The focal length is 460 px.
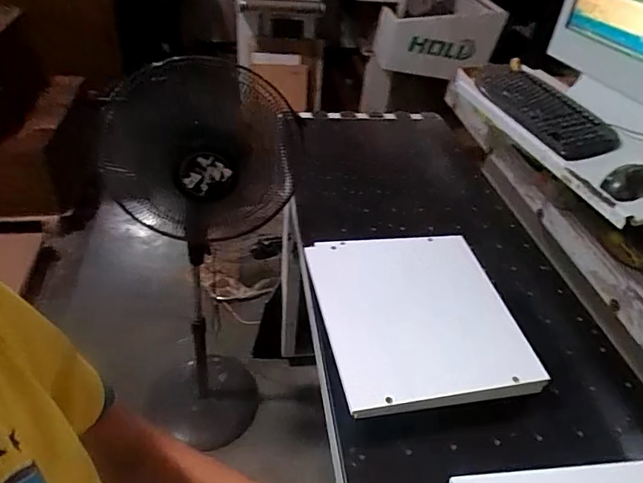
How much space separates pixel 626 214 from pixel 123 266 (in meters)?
1.98

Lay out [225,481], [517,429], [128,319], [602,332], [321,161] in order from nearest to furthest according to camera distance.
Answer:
1. [225,481]
2. [517,429]
3. [602,332]
4. [321,161]
5. [128,319]

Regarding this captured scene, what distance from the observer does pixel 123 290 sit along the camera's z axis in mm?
2079

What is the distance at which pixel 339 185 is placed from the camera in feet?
4.18

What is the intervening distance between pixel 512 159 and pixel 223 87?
0.78 m

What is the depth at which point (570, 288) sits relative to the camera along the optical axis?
1.02 meters

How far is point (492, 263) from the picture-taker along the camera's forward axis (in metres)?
1.10

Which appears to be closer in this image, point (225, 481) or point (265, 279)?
point (225, 481)

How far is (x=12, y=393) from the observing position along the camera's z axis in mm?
237

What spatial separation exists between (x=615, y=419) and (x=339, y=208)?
742 millimetres

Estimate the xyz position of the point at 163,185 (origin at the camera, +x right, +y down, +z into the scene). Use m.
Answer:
(-0.344, -0.122, 1.001)

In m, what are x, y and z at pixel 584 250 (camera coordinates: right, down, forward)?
(0.585, 0.021, 1.023)

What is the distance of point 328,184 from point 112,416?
0.94 meters

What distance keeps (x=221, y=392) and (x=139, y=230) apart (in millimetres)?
995

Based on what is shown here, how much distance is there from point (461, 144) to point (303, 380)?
998mm

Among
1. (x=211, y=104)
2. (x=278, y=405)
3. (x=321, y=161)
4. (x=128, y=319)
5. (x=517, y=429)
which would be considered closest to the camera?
(x=517, y=429)

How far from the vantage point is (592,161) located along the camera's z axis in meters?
0.93

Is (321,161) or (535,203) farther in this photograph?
(321,161)

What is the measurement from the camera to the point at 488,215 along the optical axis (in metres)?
1.21

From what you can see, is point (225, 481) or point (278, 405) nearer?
point (225, 481)

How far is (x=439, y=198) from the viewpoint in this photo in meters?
1.28

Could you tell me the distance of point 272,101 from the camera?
1.00 m

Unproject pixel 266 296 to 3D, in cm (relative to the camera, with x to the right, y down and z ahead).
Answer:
(-23.6, 23.6, 197.8)
